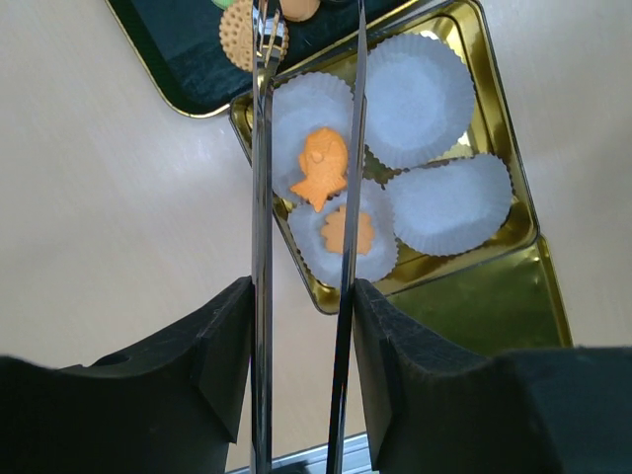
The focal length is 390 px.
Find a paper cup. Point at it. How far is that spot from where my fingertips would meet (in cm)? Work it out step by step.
Where the fingertips would meet: pixel (303, 284), depth ≈ 14.9 cm
Paper cup: pixel (420, 88), depth ≈ 28.2 cm
Ahead = object depth - fingertip depth = 28.2 - 14.9 = 13.3 cm
Right of the fingertips ≈ 8.0 cm
Down from the fingertips ≈ -12.9 cm
Distance = √(ahead² + right² + down²) = √(13.3² + 8.0² + (-12.9)²) = 20.2 cm
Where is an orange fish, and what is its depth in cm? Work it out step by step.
Pixel: (323, 160)
Edge pixels: (313, 206), (333, 130)
Size in the image = √((333 - 313)² + (206 - 130)²) = 79 px
Real size ≈ 5.8 cm
Distance from the camera = focal length · real size / size in the image = 390 · 5.8 / 79 = 28.6 cm
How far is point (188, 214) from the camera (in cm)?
33.1
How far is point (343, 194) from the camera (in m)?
0.299
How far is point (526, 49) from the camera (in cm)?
27.9
